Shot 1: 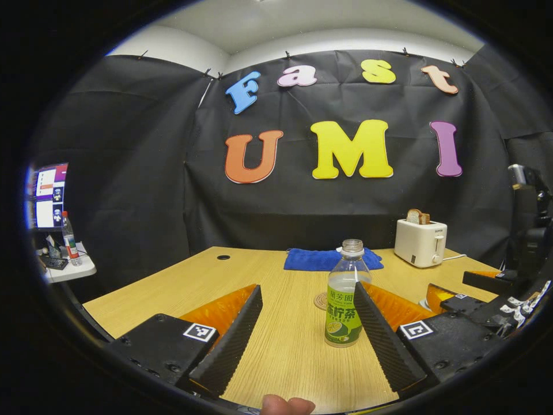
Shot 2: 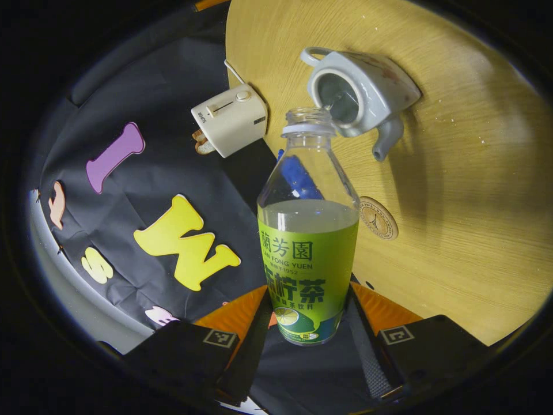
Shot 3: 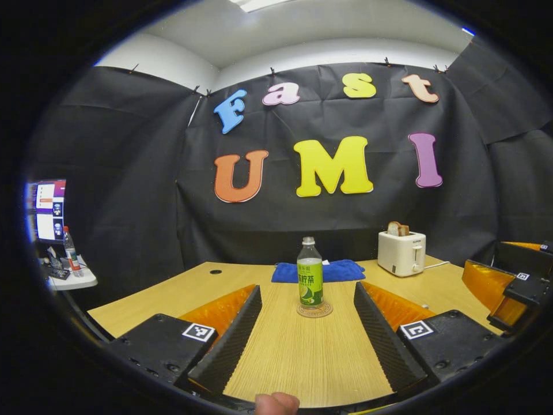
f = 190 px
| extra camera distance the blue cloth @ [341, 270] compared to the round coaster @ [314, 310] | 23.6 cm. |
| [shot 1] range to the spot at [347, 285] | 18.0 cm. |
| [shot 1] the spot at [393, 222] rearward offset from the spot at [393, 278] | 22.5 cm. |
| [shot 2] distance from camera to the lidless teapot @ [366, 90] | 7.4 cm. |
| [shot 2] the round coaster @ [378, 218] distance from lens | 28.2 cm. |
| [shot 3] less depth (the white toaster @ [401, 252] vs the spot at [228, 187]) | The white toaster @ [401, 252]. |
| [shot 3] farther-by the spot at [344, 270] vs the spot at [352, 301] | 21.2 cm. |
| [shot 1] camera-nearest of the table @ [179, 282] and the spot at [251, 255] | The table @ [179, 282]. |
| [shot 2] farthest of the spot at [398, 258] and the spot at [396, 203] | The spot at [398, 258]. |
